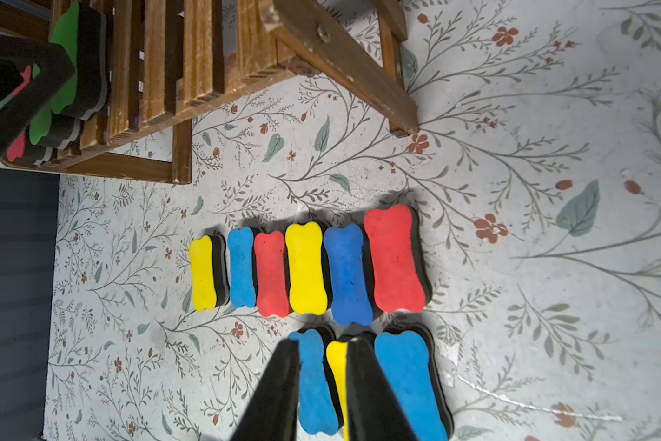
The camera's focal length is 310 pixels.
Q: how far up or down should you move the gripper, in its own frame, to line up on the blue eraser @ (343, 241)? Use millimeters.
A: Down by 67 millimeters
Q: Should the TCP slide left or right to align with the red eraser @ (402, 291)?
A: Right
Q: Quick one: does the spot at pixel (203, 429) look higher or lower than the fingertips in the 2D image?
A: Lower
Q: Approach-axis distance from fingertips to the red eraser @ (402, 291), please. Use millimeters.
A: 103 millimeters
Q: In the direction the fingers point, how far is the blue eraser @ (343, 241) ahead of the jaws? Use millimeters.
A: 140 millimeters
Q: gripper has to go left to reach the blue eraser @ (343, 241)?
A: No
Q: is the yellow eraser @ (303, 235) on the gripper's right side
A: No
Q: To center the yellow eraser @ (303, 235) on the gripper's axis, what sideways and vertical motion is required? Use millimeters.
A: Left by 21 millimeters, down by 77 millimeters
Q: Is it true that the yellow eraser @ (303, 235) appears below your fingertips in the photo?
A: No
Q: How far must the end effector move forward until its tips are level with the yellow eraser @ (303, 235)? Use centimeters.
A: 16.1 centimeters
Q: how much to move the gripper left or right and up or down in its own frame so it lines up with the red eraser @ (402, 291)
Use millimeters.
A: Right by 54 millimeters, down by 80 millimeters
